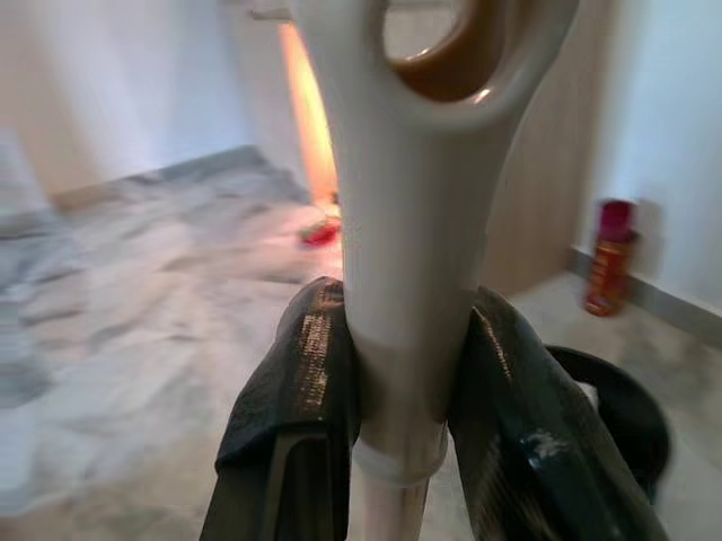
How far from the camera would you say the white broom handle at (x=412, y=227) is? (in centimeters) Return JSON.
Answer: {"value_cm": 5.8}
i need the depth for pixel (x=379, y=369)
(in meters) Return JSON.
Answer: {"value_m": 0.074}
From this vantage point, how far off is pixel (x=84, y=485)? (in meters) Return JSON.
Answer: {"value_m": 0.944}
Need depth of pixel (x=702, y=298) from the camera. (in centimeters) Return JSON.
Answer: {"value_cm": 103.4}
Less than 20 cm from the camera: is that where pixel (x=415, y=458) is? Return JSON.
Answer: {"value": true}
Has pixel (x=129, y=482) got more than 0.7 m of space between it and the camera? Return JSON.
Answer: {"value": true}
